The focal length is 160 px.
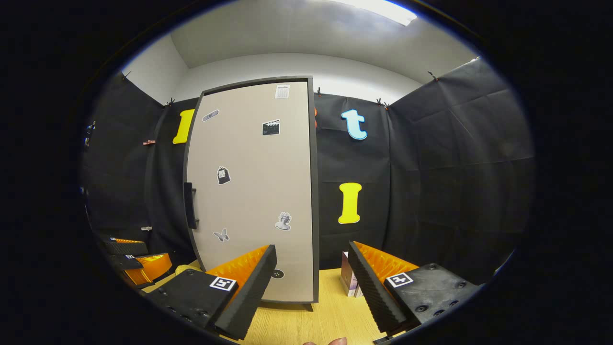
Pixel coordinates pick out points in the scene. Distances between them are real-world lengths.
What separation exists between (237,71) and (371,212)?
1.807 meters

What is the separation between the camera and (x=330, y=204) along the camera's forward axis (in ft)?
3.389

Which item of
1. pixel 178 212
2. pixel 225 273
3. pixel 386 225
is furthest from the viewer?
pixel 386 225

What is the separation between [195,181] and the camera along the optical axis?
0.409 metres

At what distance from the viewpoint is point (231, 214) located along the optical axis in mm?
415

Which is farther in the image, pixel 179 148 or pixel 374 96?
pixel 374 96

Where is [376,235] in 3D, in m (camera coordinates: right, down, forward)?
(0.533, 0.516, 1.030)

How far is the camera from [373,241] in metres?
1.025

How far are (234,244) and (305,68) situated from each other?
1.566 meters

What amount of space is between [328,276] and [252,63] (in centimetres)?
194.3

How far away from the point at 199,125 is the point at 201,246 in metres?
0.484

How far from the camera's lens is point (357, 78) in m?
1.185

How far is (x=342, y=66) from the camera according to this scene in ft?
3.873

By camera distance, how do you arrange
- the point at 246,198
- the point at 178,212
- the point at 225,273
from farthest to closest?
1. the point at 178,212
2. the point at 246,198
3. the point at 225,273

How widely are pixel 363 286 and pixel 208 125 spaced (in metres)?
0.597

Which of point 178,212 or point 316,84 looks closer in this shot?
point 178,212

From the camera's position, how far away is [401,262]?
0.082 m

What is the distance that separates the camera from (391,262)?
8.7cm

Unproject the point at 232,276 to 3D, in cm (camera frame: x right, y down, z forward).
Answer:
(-5.2, 8.0, 7.7)

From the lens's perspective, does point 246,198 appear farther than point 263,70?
No

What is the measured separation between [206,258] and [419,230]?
1.072 metres

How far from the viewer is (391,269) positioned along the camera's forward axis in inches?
3.09

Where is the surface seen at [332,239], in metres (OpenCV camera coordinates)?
(0.178, 0.516, 1.017)
